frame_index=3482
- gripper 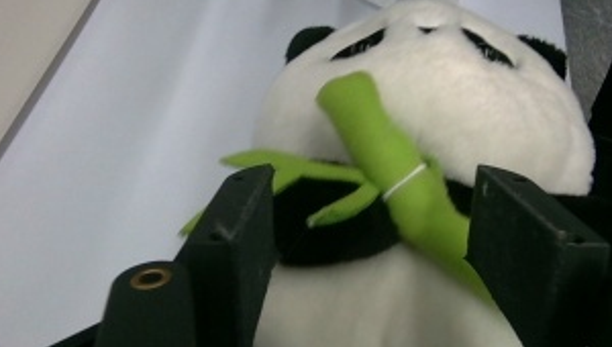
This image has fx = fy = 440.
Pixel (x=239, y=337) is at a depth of 3.0 inches.
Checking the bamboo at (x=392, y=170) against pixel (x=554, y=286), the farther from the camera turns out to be the bamboo at (x=392, y=170).
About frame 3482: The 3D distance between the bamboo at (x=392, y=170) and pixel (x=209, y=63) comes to 8.2 inches.
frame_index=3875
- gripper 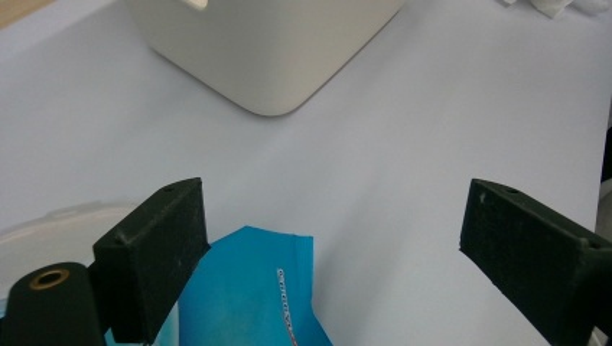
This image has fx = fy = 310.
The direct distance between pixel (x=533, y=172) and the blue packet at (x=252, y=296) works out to 9.4 inches.
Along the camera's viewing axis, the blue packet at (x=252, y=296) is 5.0 inches out.
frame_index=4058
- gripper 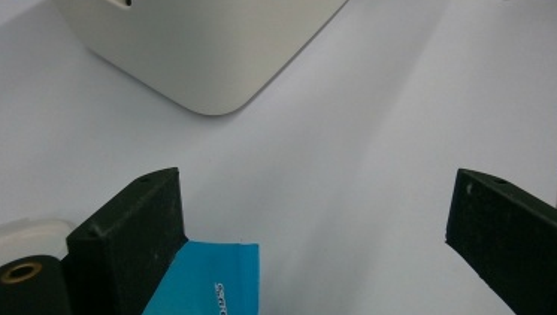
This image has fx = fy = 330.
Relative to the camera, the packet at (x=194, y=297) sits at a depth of 5.2 inches.
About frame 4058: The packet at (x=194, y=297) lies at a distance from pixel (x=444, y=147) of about 8.2 inches.
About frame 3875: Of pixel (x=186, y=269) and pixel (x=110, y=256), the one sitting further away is pixel (x=186, y=269).
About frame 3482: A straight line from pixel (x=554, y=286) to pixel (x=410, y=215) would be 2.1 inches long.
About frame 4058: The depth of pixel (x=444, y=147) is 9.6 inches.
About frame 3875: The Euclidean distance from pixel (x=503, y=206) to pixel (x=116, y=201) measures 8.7 inches.
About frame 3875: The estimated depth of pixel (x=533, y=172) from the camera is 9.7 inches.
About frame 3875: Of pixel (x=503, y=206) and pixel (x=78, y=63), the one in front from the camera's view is pixel (x=503, y=206).
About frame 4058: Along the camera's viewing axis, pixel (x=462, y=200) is 3.6 inches out.
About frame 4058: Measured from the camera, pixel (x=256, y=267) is 6.6 inches away.
